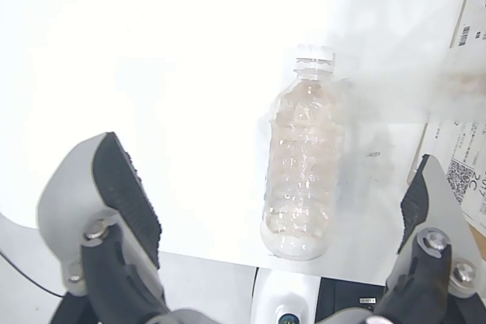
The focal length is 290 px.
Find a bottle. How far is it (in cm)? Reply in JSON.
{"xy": [305, 148], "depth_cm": 22.8}
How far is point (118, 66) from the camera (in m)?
0.281
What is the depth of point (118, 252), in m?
0.080
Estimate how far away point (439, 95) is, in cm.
25.3
